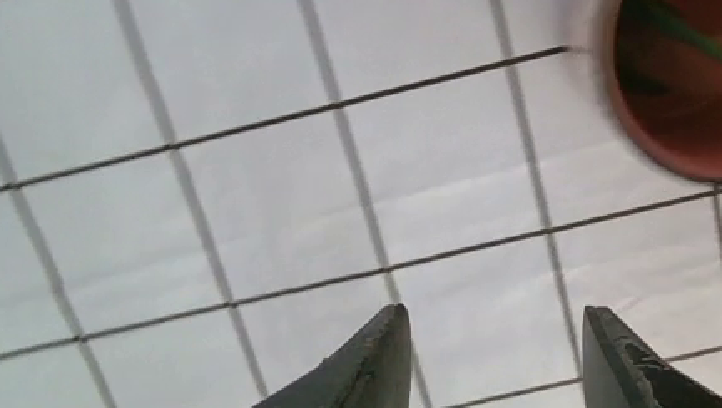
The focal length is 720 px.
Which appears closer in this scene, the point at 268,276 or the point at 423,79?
the point at 423,79

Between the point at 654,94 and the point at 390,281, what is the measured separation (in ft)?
0.525

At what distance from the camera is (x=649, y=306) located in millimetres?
339

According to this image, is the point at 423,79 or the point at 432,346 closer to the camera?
the point at 423,79

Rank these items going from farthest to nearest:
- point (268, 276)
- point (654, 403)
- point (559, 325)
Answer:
point (268, 276) → point (559, 325) → point (654, 403)

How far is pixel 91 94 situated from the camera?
14.40 inches

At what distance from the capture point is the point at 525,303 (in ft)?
1.152

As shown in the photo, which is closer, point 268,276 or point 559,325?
point 559,325

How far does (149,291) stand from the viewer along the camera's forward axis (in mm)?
387

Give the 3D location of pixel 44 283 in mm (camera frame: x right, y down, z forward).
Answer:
(-156, 41, 397)

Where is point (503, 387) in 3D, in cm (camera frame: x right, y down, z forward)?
(7.5, 9.6, 36.5)

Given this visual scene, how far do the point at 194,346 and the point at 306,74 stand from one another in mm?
154

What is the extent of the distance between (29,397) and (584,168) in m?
0.315

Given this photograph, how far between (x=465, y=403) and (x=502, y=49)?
0.600 feet

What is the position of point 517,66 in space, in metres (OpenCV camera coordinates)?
(0.072, -0.063, 0.323)

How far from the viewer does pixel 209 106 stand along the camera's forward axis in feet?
1.170

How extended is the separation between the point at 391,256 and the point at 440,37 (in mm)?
108

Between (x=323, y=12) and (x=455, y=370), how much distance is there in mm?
186

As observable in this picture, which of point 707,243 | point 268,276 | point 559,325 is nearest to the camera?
point 707,243

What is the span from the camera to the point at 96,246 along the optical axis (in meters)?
0.386

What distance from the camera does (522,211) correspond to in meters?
0.340

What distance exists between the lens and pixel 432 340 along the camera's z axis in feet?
1.200

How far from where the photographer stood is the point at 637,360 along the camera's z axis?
100mm
